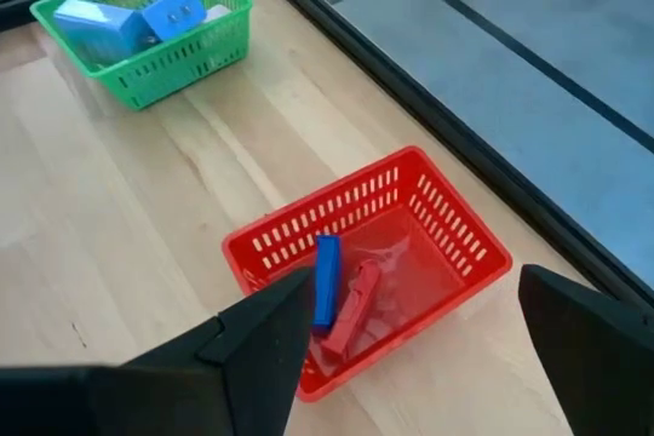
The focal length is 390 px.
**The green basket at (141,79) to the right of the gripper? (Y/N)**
N

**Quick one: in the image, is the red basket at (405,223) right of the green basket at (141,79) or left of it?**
right

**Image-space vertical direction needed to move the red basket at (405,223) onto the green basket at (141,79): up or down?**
up

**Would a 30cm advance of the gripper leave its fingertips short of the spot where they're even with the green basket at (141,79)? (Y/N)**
N

